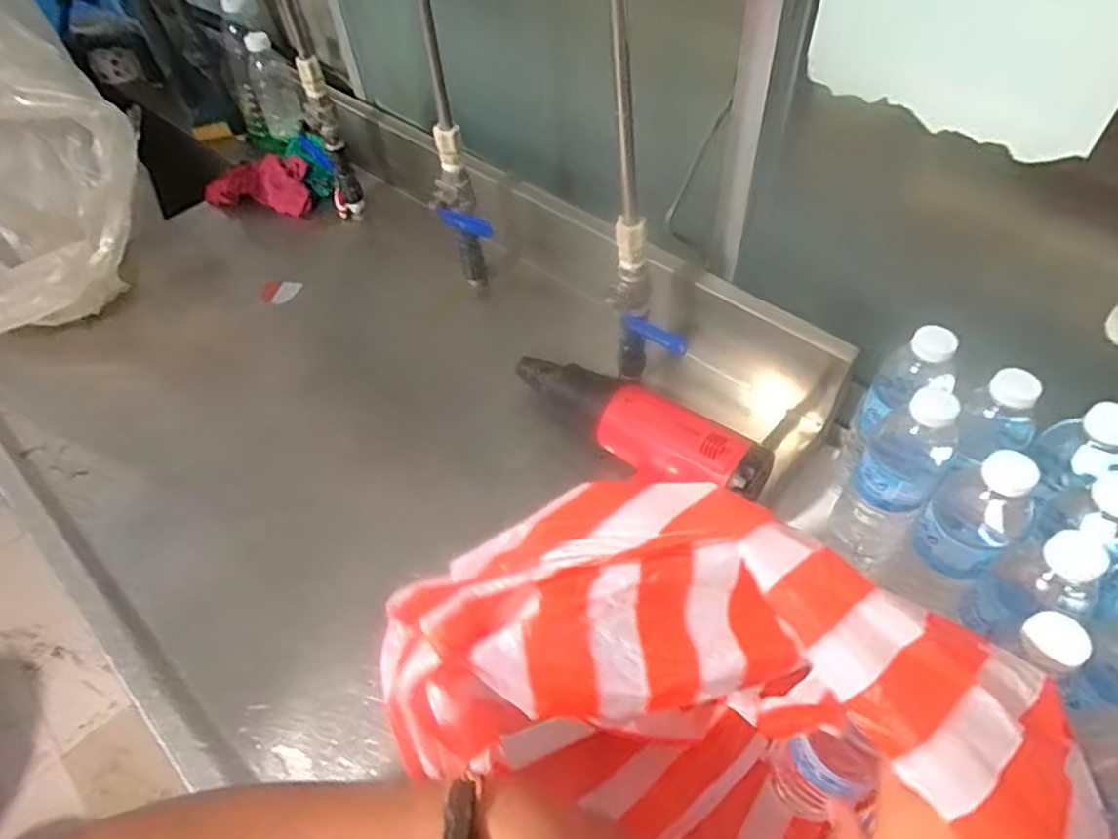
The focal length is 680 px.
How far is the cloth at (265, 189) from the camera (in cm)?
100.9
